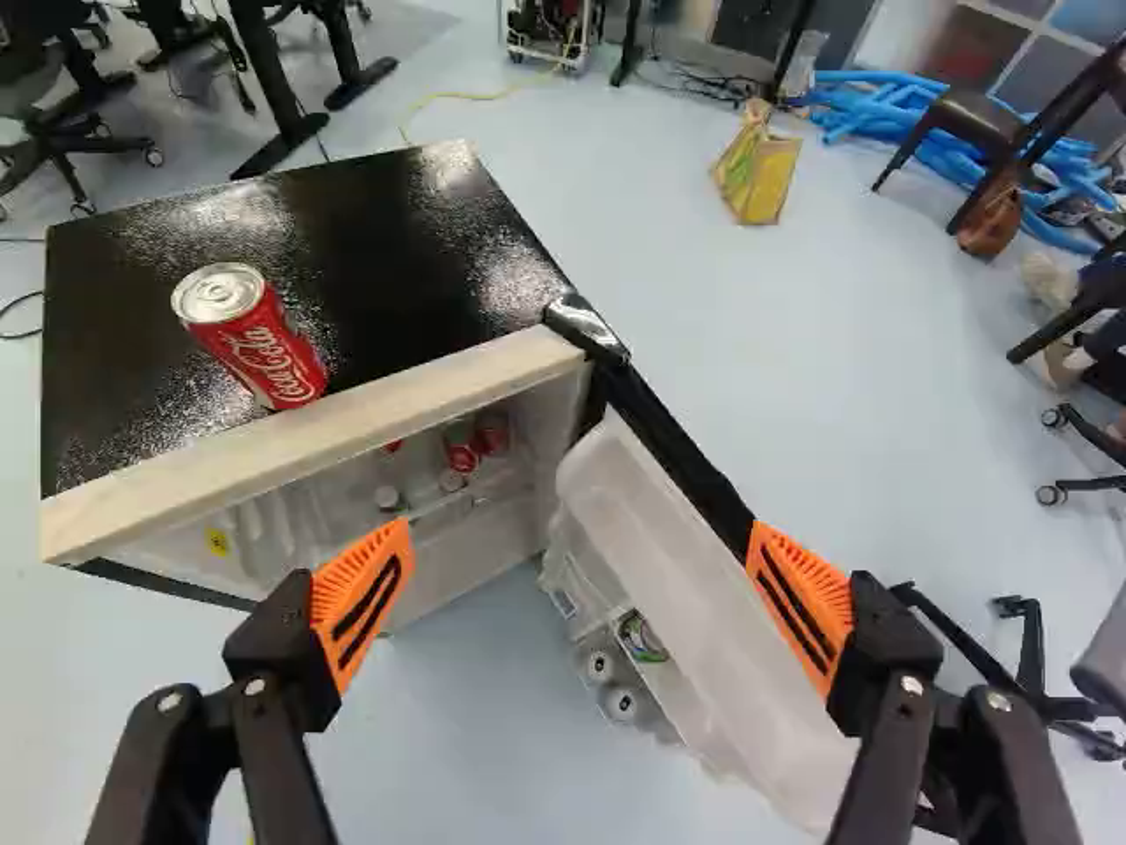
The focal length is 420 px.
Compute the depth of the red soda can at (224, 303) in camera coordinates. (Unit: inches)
10.5 in from the camera.
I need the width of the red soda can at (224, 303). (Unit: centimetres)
I'd say 5.5 cm.
